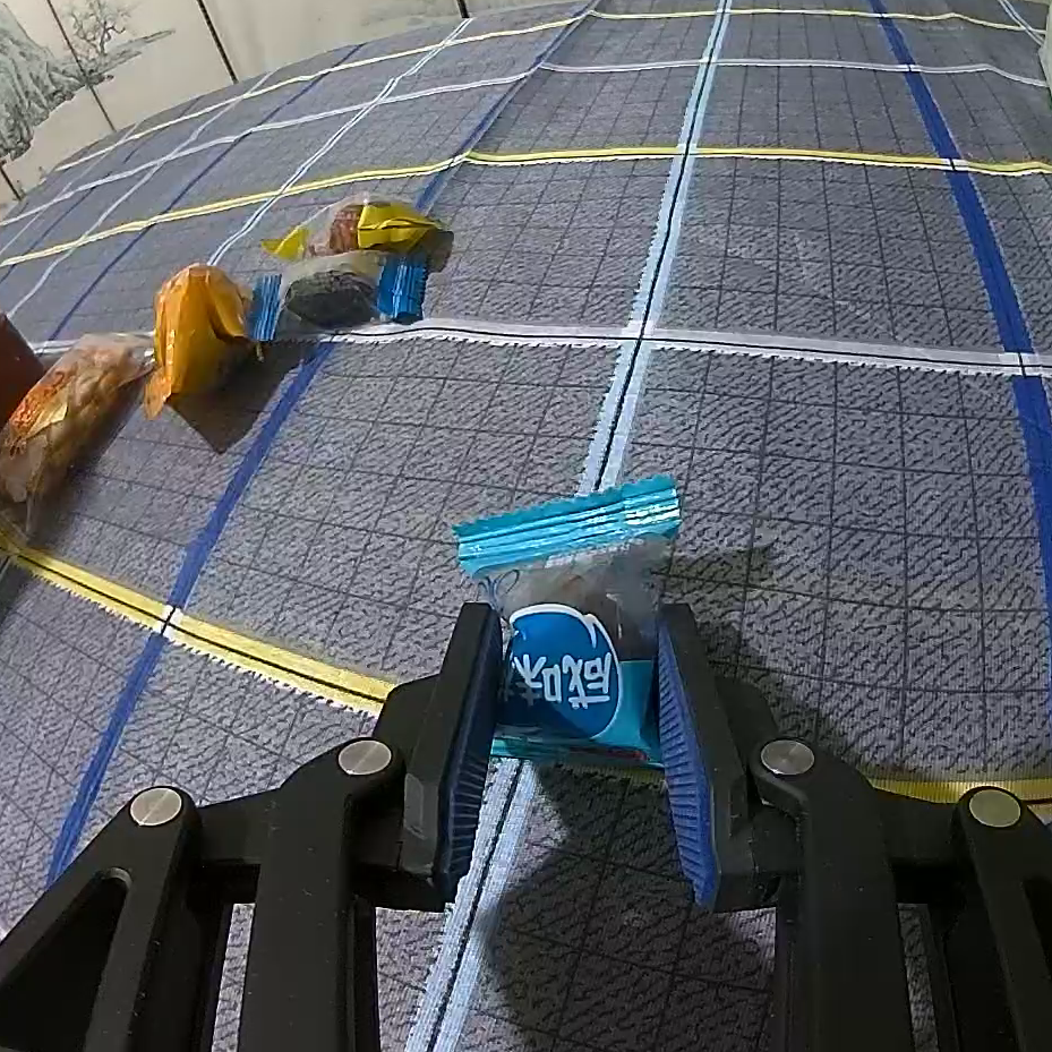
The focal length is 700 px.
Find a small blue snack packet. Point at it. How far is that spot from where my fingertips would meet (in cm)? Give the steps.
Where the fingertips would meet: pixel (578, 636), depth ≈ 12.9 cm
Small blue snack packet: pixel (566, 574), depth ≈ 11.5 cm
Forward = object depth - fingertip depth = 11.5 - 12.9 = -1.4 cm
Right of the fingertips ≈ -0.2 cm
Down from the fingertips ≈ -1.5 cm
Distance = √(forward² + right² + down²) = √((-1.4)² + (-0.2)² + (-1.5)²) = 2.1 cm
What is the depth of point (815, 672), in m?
0.12
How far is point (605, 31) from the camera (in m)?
0.38
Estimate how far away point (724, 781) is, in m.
0.07
